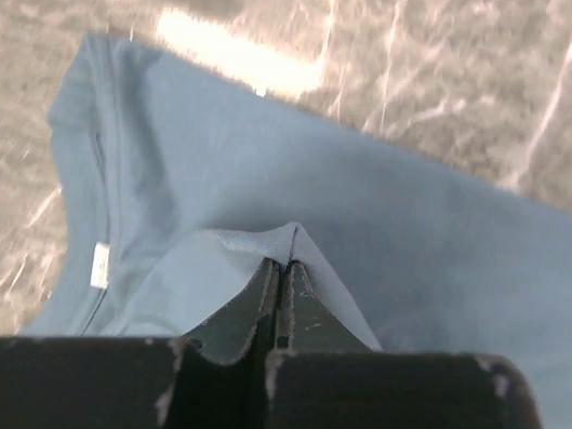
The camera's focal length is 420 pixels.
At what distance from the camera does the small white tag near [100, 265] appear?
248 millimetres
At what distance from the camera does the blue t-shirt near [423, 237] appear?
233 millimetres
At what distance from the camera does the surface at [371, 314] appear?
242 millimetres
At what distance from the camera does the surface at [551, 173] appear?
221 millimetres
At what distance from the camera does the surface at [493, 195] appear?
225 millimetres
